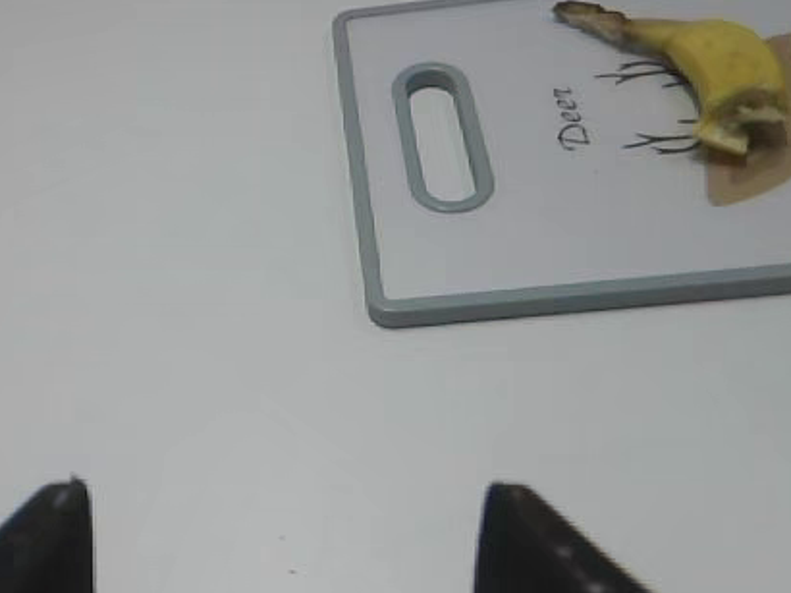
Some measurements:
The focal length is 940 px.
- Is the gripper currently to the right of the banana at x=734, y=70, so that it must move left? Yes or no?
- no
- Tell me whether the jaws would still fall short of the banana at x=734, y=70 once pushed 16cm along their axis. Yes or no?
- yes
